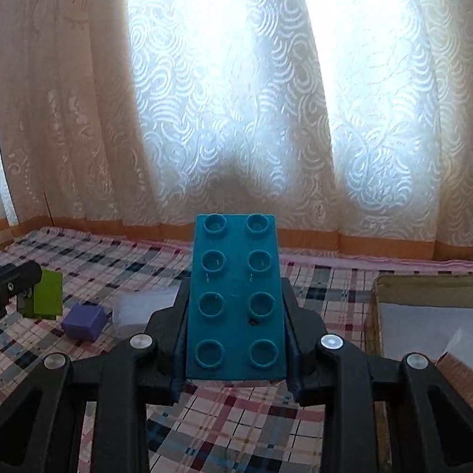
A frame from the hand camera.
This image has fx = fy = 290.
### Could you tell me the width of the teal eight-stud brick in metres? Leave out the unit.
0.031

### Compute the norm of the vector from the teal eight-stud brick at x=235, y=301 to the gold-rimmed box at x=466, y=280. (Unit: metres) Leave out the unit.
0.275

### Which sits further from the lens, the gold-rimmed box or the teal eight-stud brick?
gold-rimmed box

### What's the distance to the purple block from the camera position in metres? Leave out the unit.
0.252

